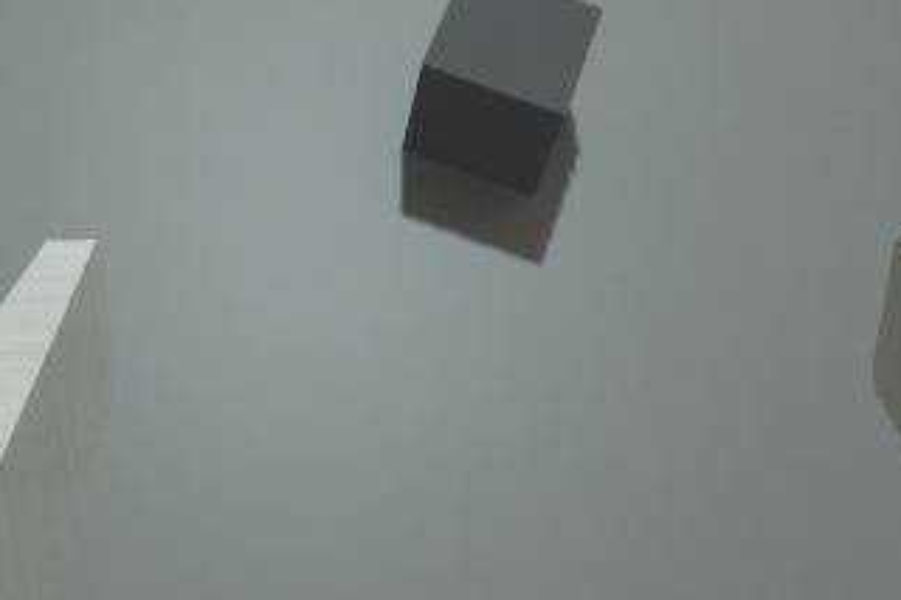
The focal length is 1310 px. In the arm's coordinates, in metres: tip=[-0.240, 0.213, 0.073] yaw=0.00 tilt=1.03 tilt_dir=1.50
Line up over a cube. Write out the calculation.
Cube: at (499, 77)
Where the gripper would land if it went straight down: (402, 539)
Error right in the picture: about 0.012 m
Error up in the picture: about 0.063 m
Picture right, in the arm's axes = (cos(yaw), sin(yaw)) = (cos(0.00), sin(0.00)) = (1.000, 0.000)
Picture up, in the arm's axes = (-sin(yaw), cos(yaw)) = (0.000, 1.000)
Move = error right * picture right + error up * picture up = 0.012 * (1.000, 0.000) + 0.063 * (0.000, 1.000) = (0.012, 0.063) m
Target = tip + move = (-0.240, 0.213) + (0.012, 0.063) = (-0.228, 0.276) m
Distance to move = sqrt(0.012^2 + 0.063^2) = 0.064 m
Lined up already (within 0.02 m)? 0.064 >= 0.02, so no
